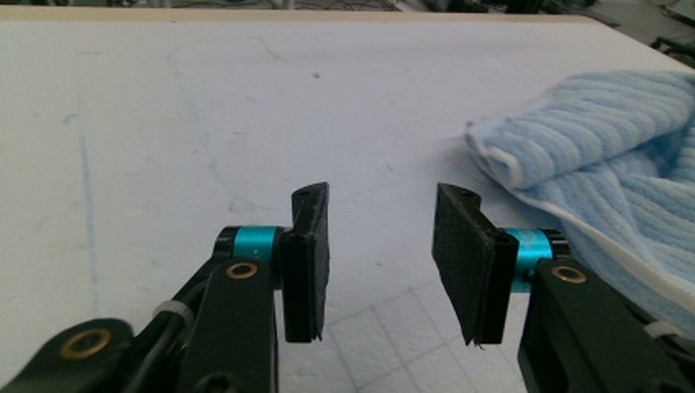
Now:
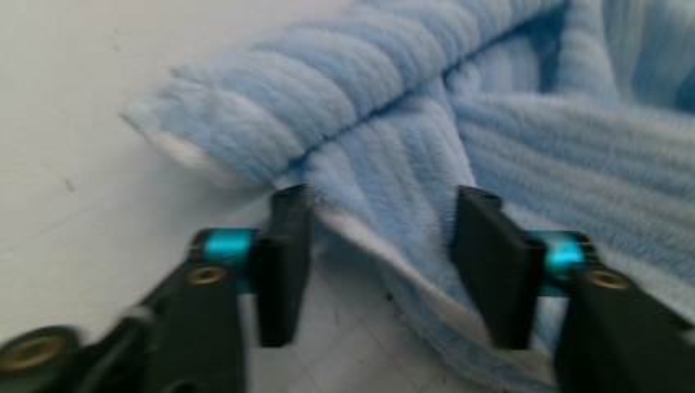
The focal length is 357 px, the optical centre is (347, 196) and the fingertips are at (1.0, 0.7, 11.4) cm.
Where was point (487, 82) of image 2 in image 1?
[630, 169]
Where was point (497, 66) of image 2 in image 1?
[633, 162]
